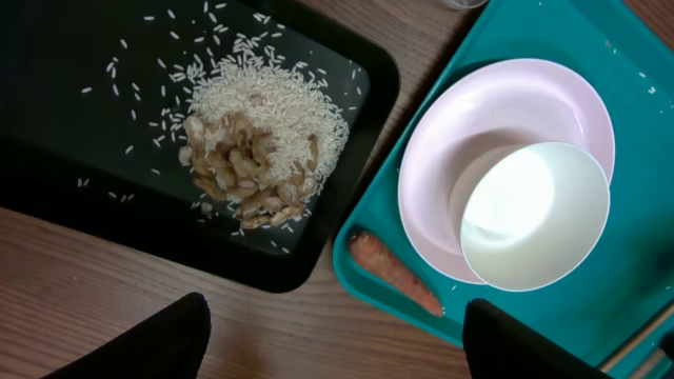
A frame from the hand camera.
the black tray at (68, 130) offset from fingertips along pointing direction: 15.7 cm.
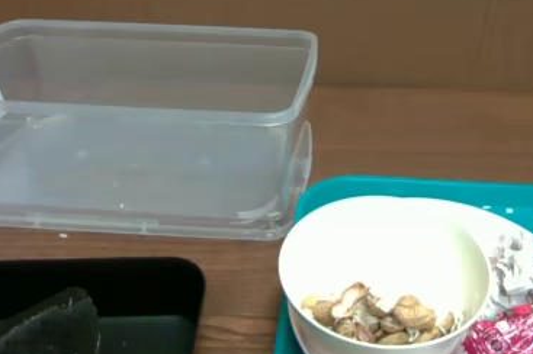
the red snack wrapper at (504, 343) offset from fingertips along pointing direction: 9.4 cm.
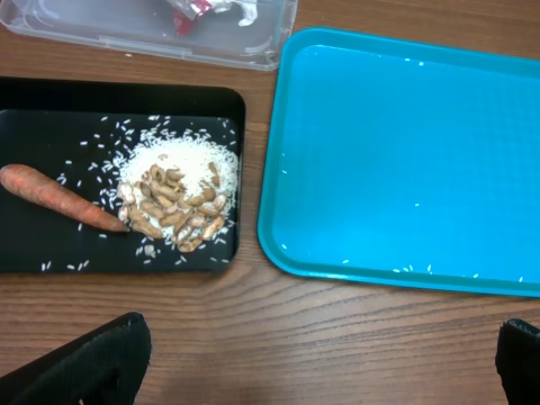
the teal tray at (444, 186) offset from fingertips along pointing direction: 30.1 cm.
